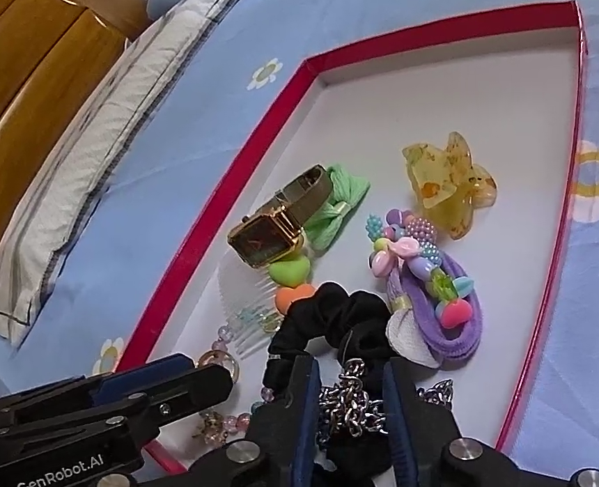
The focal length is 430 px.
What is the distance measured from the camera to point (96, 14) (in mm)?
910

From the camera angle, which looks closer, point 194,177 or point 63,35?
point 194,177

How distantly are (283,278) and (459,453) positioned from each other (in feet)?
0.47

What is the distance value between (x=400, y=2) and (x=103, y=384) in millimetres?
366

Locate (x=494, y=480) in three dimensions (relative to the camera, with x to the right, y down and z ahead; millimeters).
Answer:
(35, 43, 64)

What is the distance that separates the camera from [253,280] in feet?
0.78

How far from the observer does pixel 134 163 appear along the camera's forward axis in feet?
1.73

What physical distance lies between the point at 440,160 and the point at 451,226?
0.093 feet

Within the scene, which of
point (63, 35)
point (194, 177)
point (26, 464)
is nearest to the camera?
point (26, 464)

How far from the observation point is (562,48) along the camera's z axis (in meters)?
0.19

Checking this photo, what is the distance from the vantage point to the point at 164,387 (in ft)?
0.56

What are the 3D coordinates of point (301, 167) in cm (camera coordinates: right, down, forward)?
(0.1, -5.0, 27.9)

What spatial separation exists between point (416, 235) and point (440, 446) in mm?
97

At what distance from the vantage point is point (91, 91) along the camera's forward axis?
917 mm

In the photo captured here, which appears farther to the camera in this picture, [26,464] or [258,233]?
[258,233]

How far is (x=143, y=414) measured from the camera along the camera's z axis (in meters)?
0.15

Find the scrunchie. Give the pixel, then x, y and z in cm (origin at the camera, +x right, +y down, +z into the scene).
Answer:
(333,317), at (1.4, 2.9, 16.8)

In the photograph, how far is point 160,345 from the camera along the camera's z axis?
9.88 inches

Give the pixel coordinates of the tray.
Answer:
(556, 226)

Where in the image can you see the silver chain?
(354,404)
